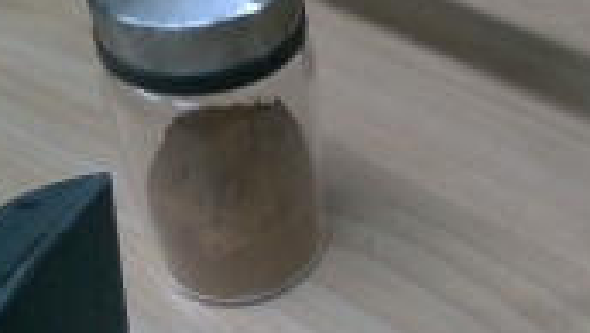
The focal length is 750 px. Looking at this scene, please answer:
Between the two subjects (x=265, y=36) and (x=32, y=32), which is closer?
(x=265, y=36)

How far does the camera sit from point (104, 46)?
185 millimetres

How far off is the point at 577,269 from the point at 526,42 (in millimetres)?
131

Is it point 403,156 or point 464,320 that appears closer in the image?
point 464,320

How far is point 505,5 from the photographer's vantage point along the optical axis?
0.36m

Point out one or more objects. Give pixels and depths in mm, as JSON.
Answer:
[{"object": "steel lid", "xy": [193, 18], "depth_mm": 169}]

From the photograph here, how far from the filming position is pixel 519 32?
1.107 ft

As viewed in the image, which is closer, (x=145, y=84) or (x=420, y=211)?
(x=145, y=84)

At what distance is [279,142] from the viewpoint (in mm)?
198

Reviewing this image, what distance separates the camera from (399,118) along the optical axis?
11.72 inches

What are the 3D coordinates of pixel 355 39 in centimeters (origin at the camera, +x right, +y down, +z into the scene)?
(2.8, -5.8, 33.9)

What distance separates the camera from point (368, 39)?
339 millimetres

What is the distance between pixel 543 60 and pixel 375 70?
0.07 metres

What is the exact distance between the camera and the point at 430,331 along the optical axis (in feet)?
0.74

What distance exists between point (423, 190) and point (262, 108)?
0.10 m

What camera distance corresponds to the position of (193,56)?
172mm

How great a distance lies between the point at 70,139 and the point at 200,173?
0.396 feet

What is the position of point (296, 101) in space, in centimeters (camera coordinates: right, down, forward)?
(0.1, -1.7, 19.5)
